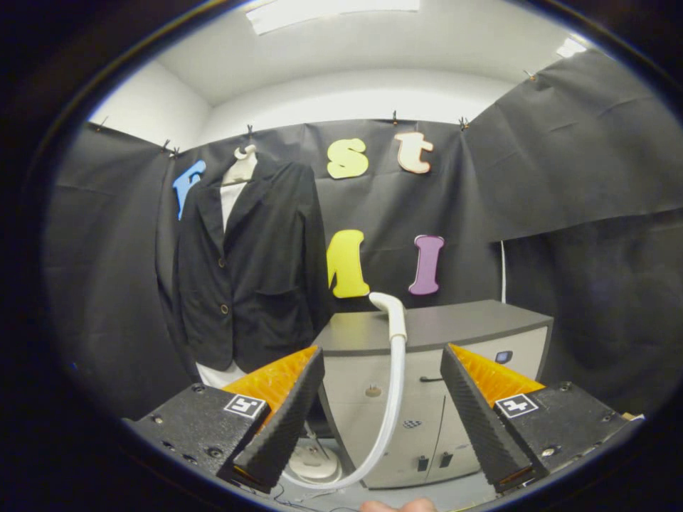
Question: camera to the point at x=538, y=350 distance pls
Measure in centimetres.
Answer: Approximately 34.1 centimetres

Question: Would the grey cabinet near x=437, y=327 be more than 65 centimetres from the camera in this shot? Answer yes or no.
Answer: No

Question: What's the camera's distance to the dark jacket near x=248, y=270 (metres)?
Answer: Approximately 0.508 metres

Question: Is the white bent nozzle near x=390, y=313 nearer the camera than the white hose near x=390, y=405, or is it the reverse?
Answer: The white hose

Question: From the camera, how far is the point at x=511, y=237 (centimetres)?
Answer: Approximately 73.4 centimetres

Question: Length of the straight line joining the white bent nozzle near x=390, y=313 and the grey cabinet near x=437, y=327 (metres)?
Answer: Approximately 0.114 metres

